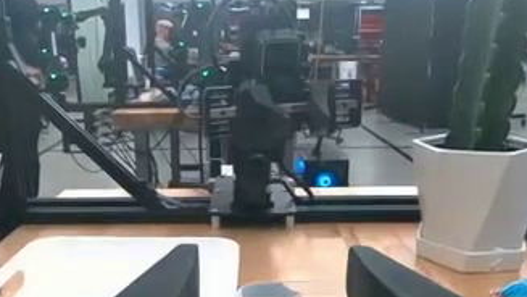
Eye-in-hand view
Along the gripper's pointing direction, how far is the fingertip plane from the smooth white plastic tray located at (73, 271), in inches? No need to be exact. About 14 inches, forward only.
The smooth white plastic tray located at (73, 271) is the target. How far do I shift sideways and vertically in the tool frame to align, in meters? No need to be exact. The gripper should go 0.16 meters to the left and 0.19 meters down.
